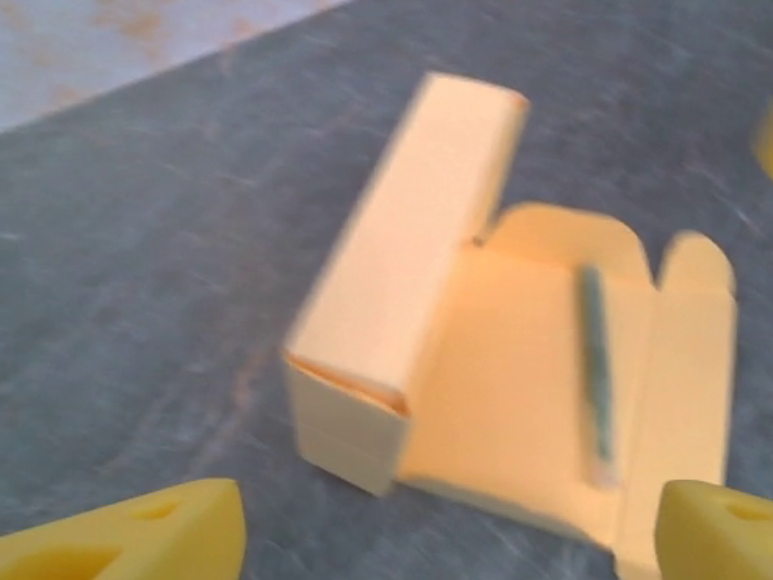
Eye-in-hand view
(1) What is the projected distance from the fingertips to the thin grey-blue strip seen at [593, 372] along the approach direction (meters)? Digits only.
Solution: 0.187
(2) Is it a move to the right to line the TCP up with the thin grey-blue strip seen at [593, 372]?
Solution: Yes.
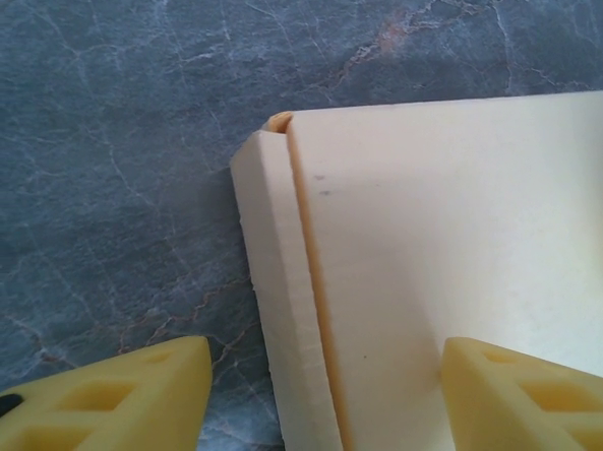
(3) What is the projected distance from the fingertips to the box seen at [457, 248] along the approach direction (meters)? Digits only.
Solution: 0.019
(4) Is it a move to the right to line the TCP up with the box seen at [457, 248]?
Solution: Yes.
